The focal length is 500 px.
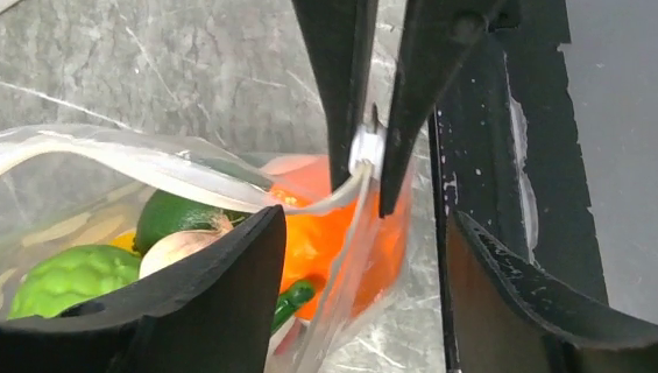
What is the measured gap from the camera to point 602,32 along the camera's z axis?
1.356ft

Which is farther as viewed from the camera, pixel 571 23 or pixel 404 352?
pixel 571 23

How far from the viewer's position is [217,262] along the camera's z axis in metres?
0.10

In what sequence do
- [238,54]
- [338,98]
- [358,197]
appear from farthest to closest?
[238,54]
[358,197]
[338,98]

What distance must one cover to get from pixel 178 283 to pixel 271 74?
0.37 metres

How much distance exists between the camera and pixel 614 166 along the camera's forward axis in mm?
383

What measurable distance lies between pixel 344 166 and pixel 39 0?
1.512 feet

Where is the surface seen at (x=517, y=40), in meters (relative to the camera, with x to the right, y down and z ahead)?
(0.166, -0.128, 0.420)

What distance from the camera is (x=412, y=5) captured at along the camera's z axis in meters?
0.11

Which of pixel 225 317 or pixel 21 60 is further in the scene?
pixel 21 60

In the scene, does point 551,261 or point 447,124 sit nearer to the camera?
point 551,261

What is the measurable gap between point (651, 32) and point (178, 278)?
0.47 metres

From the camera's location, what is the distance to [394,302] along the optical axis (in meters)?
0.38

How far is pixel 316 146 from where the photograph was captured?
42.0 centimetres

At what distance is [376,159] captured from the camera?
0.15 m

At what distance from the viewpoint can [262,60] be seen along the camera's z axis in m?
0.45

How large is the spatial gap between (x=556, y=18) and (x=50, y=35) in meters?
0.45

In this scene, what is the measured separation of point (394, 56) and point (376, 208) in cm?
29.5

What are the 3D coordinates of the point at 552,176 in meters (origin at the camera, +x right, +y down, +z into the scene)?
(0.180, -0.008, 0.386)

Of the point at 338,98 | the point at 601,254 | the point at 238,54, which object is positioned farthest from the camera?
the point at 238,54

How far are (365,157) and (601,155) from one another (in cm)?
32.0

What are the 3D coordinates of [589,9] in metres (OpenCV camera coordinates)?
(0.235, -0.159, 0.420)

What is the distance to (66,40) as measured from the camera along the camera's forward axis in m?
0.47
